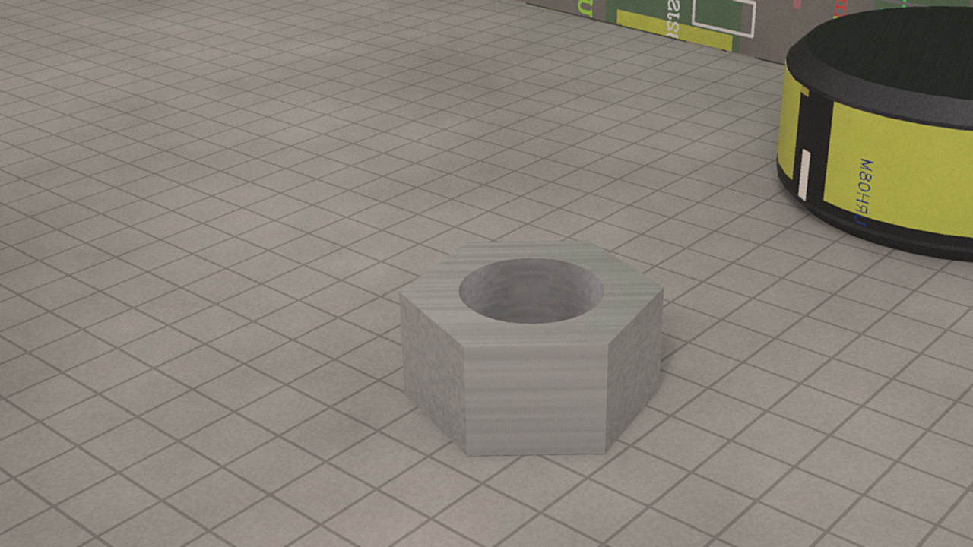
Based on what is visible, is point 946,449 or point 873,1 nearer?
point 946,449

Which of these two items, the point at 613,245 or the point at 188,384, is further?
the point at 613,245

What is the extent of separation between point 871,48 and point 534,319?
0.11m

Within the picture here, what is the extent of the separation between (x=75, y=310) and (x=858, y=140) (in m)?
0.16

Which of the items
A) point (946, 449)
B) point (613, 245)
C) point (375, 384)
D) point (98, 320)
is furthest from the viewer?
point (613, 245)

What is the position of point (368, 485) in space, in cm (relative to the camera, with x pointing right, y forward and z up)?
(-1.8, 19.6, -3.3)

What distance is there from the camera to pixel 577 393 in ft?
0.65

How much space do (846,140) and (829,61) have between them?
0.068 ft

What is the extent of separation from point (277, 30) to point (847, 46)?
0.724 ft

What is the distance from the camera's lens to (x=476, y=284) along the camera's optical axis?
0.22 m

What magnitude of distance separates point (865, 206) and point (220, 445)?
14.4cm

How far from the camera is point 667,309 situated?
0.811 ft

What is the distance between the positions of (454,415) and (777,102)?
193mm

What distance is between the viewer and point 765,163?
317 mm

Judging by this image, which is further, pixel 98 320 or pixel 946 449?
pixel 98 320

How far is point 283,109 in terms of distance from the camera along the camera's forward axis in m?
0.36

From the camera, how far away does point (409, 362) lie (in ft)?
0.70

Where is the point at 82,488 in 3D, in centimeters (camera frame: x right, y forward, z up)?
(-6.3, 19.7, -3.4)

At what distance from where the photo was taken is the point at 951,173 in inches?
9.97

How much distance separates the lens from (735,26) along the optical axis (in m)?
0.40

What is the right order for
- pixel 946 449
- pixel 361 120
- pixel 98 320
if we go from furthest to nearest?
pixel 361 120 > pixel 98 320 > pixel 946 449

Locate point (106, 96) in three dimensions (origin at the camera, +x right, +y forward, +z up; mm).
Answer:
(-113, 375, 53)

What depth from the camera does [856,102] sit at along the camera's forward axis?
26.1 centimetres
